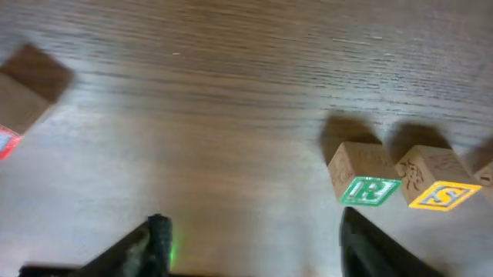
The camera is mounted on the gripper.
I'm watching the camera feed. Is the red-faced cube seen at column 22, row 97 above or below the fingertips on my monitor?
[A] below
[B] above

[B] above

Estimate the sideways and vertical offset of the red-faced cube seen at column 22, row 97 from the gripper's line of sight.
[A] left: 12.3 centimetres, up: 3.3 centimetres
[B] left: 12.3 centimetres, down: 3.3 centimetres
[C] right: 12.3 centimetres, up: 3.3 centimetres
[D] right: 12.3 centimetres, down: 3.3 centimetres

[A] left: 12.3 centimetres, up: 3.3 centimetres

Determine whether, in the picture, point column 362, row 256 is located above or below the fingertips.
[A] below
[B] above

[A] below

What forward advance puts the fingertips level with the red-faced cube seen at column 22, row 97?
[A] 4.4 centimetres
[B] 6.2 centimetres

[B] 6.2 centimetres

